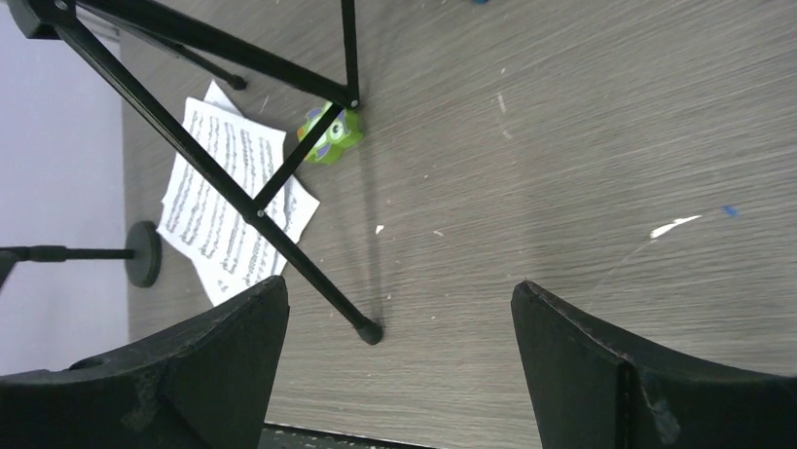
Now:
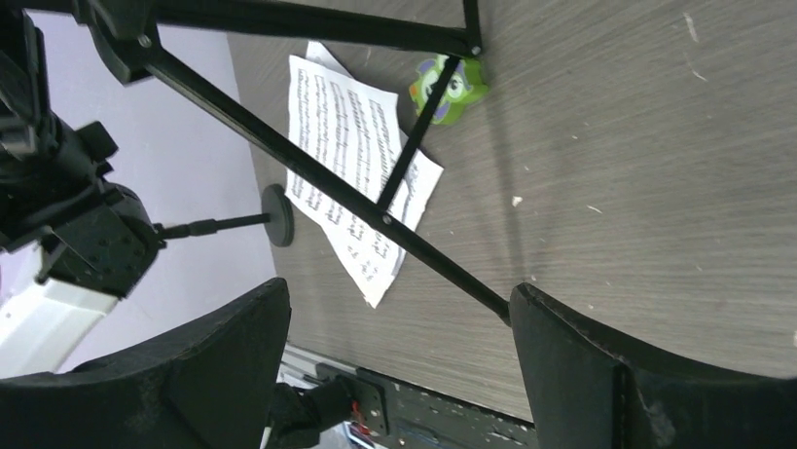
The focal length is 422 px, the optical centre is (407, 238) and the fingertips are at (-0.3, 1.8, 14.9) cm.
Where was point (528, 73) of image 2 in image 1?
[395, 126]
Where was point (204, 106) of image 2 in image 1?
[119, 89]
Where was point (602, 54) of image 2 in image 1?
[447, 115]
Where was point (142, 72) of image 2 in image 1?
[50, 31]
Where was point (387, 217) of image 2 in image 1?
[263, 214]
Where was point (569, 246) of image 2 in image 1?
[418, 266]
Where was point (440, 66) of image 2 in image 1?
[325, 110]
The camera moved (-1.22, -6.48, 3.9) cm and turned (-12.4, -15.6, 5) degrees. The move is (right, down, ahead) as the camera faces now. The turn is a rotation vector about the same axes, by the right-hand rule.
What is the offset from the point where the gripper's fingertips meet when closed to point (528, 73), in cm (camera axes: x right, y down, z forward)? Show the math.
Match in image 1: (395, 126)
Lens distortion: small
With the camera's turn undone = (395, 126) rotated by (12.4, 15.6, -5) degrees = (501, 12)
Shift in y = 12 - 73 = -61 px
Pixels from centre = 12 - 238 = -226 px
Depth = (focal length * move down - pixels from centre * move ahead) / shift = (422 * (-6.48) - (-226) * 3.9) / (-61) = (-2734.56 - (-881.4)) / (-61) = -1853.16 / (-61) = 30.4 cm
Right of the camera ≈ 8.8 cm
Down from the camera ≈ -12.0 cm
From the fingertips = (right, down, depth) - fingertips = (8.8, -12.0, 30.4) - (-0.3, 1.8, 14.9) = (9.1, -13.8, 15.5) cm
If I closed now, would that point be between the fingertips? no
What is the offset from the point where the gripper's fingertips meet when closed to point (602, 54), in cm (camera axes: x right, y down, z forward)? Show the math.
Match in image 1: (447, 115)
Lens distortion: small
With the camera's turn undone = (447, 115) rotated by (12.4, 15.6, -5) degrees = (562, -15)
Shift in y = -15 - 54 = -69 px
Pixels from centre = -15 - 238 = -253 px
Depth = (focal length * move down - pixels from centre * move ahead) / shift = (422 * (-6.48) - (-253) * 3.9) / (-69) = (-2734.56 - (-986.7)) / (-69) = -1747.86 / (-69) = 25.3 cm
Right of the camera ≈ 11.8 cm
Down from the camera ≈ -11.2 cm
From the fingertips = (right, down, depth) - fingertips = (11.8, -11.2, 25.3) - (-0.3, 1.8, 14.9) = (12.1, -13.0, 10.4) cm
If I closed now, would that point be between the fingertips? no
